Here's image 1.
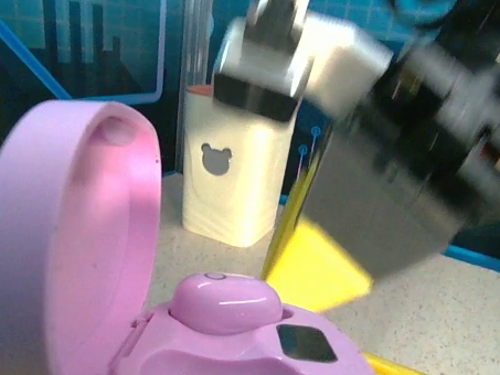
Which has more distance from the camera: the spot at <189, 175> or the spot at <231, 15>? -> the spot at <231, 15>
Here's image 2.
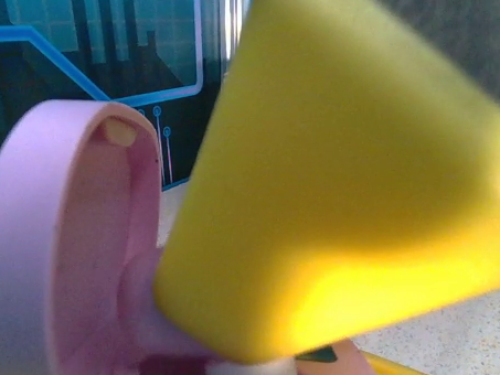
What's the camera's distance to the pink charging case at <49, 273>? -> 0.038 m
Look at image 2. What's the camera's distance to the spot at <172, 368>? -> 0.059 m
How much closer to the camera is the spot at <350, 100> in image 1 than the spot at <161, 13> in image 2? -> 0.511 m
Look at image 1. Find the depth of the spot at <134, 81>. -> 0.771 m
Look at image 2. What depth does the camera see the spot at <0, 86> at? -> 0.516 m
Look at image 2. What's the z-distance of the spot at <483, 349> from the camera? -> 0.370 m
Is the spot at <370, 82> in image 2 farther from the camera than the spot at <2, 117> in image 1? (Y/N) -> N
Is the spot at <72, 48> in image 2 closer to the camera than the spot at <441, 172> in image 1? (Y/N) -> N
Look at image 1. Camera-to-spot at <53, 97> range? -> 0.637 m
